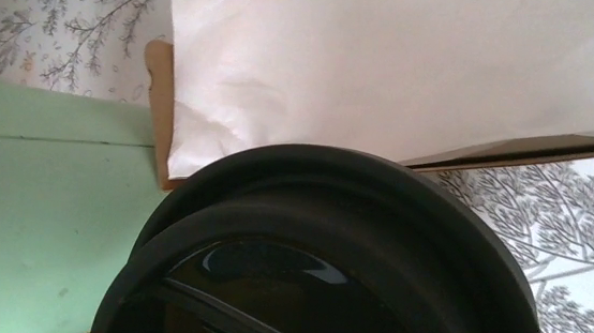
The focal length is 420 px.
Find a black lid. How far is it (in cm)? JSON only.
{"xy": [308, 298], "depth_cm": 6.8}
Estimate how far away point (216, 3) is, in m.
0.161
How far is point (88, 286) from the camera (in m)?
0.139
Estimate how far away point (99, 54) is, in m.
0.258
